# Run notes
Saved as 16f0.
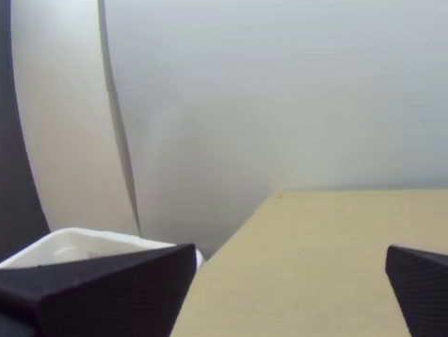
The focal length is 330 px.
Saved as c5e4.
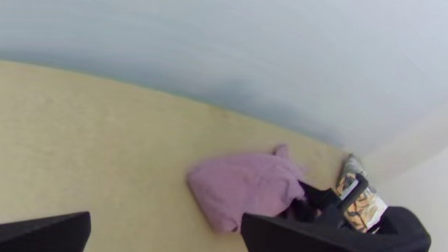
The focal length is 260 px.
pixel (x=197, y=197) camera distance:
347 mm
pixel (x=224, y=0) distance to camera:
338 mm
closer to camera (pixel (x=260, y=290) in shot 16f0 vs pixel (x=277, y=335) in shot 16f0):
pixel (x=277, y=335) in shot 16f0
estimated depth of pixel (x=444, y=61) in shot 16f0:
422 mm
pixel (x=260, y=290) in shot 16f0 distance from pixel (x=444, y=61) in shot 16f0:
457 mm
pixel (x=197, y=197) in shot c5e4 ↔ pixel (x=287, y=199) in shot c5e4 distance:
132 mm
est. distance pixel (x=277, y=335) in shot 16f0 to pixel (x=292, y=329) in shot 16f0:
14 mm
